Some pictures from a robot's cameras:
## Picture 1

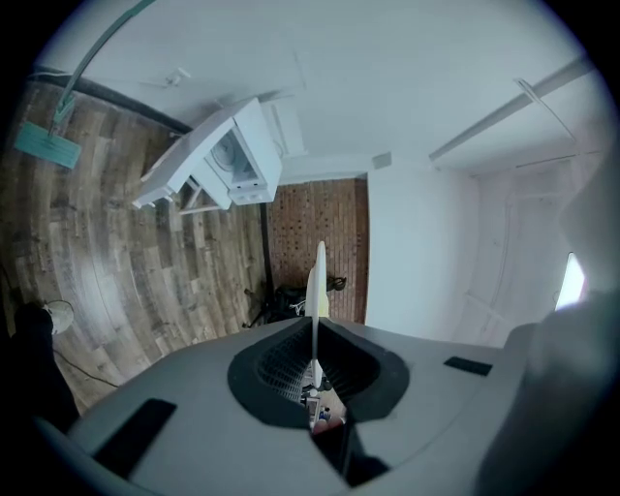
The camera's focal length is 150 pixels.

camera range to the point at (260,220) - 1.92 m
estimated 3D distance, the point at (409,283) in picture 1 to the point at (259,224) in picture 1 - 2.16 m
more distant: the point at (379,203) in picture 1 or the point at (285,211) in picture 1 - the point at (285,211) in picture 1
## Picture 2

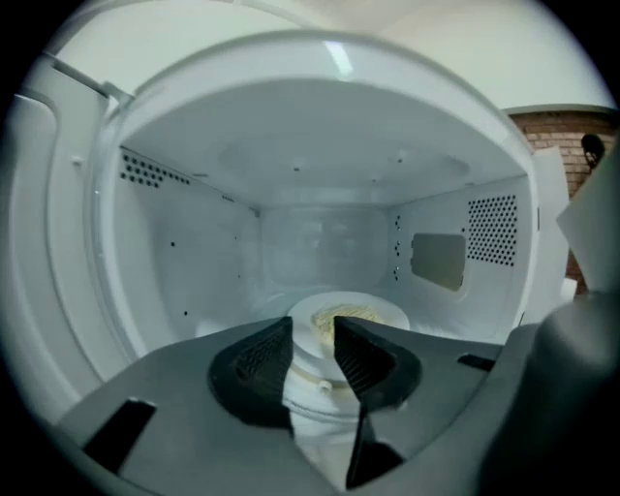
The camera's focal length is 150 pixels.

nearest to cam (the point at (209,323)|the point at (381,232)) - the point at (209,323)
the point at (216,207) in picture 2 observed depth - 0.18 m
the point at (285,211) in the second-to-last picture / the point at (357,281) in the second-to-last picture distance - 1.38 m
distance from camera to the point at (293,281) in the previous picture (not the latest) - 2.05 m
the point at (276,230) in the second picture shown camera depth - 0.32 m
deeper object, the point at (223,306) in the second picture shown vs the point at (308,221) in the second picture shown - the point at (308,221) in the second picture shown
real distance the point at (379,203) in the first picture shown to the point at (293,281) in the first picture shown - 1.53 m
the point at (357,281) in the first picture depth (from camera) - 1.94 m
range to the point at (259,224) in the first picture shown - 1.91 m
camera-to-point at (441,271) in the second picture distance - 0.17 m
